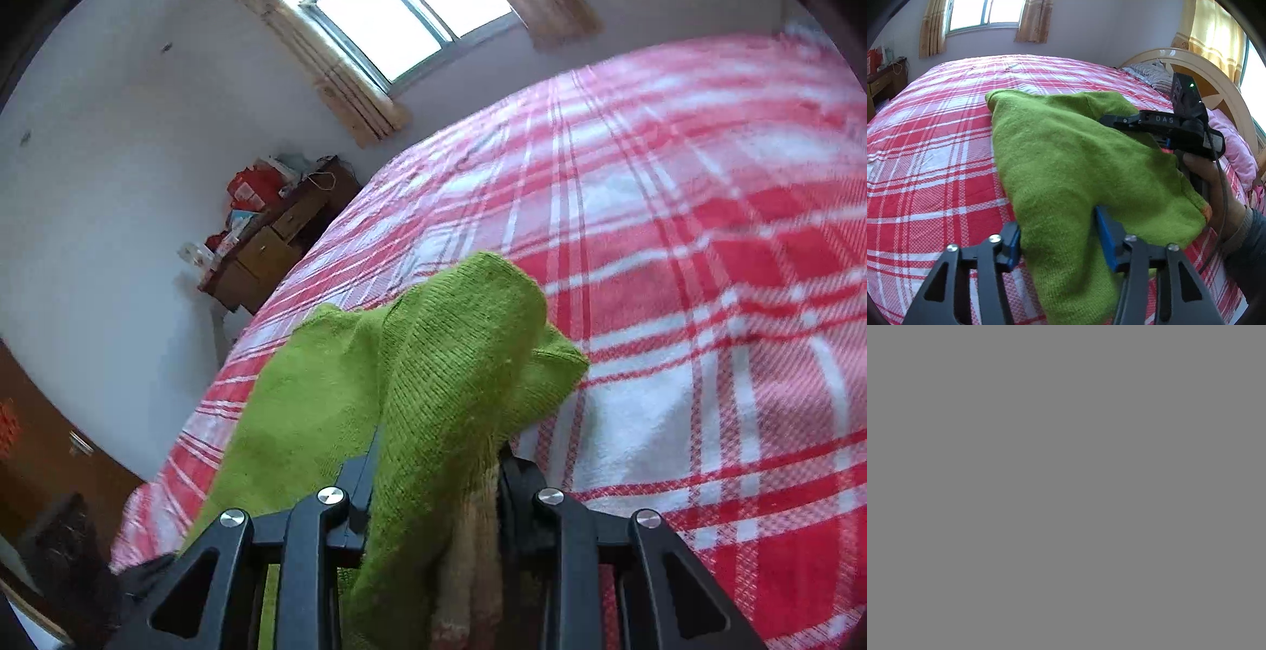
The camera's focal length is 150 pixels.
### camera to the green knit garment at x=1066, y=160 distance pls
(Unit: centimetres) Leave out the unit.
11.5

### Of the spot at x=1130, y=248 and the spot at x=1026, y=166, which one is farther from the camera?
spot at x=1026, y=166

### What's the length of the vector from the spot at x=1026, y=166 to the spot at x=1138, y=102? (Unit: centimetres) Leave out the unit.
45.6

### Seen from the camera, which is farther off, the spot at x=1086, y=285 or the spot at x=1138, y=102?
spot at x=1138, y=102

